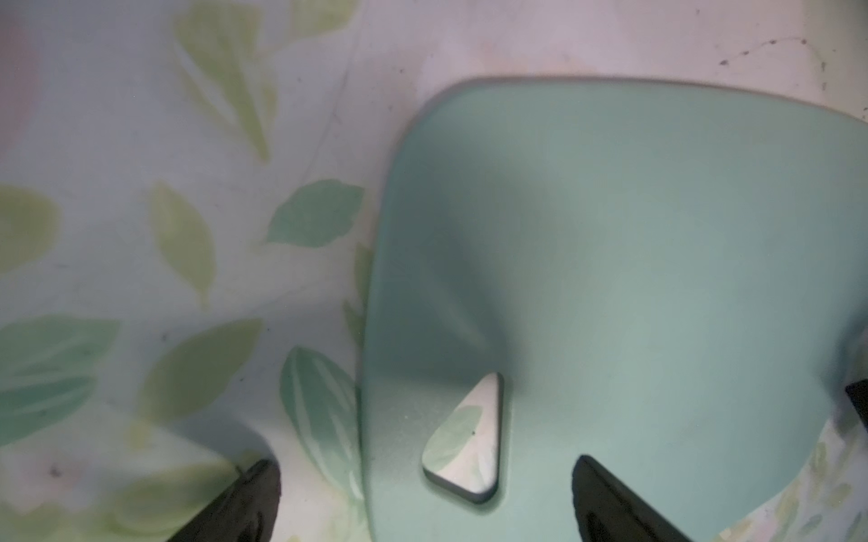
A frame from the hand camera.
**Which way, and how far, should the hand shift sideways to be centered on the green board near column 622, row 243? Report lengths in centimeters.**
Right by 7.3 centimeters.

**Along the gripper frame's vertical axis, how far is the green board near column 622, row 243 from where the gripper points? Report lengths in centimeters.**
Up by 4.7 centimeters.

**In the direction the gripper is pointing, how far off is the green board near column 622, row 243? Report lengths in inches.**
1.8 inches.

